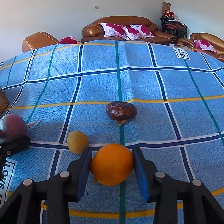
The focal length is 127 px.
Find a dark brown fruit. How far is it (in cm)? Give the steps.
Pixel: (121, 110)
Edges: (109, 103), (133, 119)
Apparent size = sqrt((133 - 109)^2 + (119 - 103)^2) = 29 px
Real size ≈ 3.7 cm
Depth = focal length * real size / apparent size = 127 * 3.7 / 29 = 16.2 cm
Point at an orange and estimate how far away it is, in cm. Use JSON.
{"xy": [112, 164], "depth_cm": 9.0}
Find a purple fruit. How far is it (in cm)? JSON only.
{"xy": [12, 126], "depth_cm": 12.0}
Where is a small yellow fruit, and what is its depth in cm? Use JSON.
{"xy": [77, 141], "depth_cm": 13.2}
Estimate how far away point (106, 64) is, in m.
0.235
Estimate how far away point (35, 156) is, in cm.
13.6
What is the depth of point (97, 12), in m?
1.922
